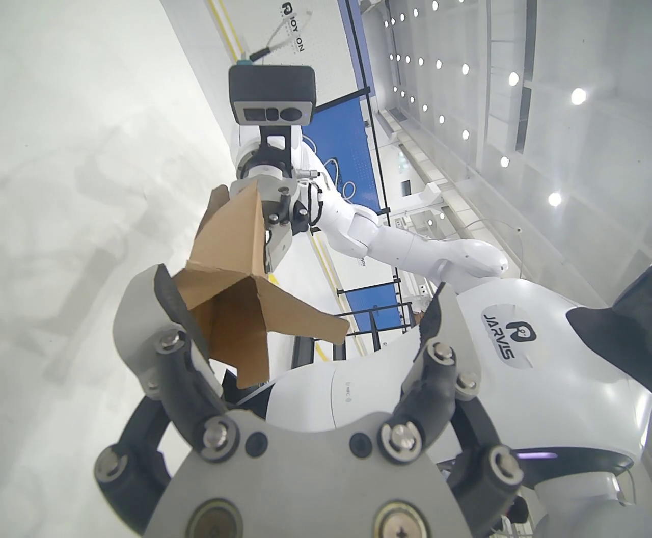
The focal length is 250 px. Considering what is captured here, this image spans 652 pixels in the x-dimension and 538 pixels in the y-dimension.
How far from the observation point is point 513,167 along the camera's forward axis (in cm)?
406.8

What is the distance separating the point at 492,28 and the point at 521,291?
5.62m

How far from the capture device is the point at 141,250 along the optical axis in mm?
322

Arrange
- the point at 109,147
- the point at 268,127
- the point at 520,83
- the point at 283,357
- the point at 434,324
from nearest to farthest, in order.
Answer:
the point at 434,324 < the point at 268,127 < the point at 109,147 < the point at 283,357 < the point at 520,83

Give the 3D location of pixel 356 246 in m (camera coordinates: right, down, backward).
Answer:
(0.090, -0.054, -0.489)

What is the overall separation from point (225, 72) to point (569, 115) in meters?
4.21

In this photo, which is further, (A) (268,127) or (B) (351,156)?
(B) (351,156)

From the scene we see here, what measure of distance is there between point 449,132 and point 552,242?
3311mm

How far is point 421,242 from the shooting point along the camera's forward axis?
0.52m

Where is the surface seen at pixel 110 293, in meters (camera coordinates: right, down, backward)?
(-0.232, 0.023, -0.271)

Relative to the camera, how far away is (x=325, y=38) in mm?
2145

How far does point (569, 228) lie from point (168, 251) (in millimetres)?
5055

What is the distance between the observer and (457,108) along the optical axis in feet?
15.96

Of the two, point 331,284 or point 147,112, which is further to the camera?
point 331,284

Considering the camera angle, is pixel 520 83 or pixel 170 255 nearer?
pixel 170 255

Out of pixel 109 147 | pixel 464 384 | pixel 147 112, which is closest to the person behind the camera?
pixel 464 384

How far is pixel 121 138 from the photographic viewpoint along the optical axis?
0.32 metres

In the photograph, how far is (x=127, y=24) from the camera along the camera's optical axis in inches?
13.53

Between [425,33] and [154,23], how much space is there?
7.20 meters

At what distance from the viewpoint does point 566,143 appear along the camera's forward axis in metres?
3.01

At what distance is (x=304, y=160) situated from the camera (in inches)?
14.00

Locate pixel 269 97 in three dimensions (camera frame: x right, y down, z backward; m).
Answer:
(-0.032, -0.133, -0.180)

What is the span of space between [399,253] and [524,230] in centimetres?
514.9
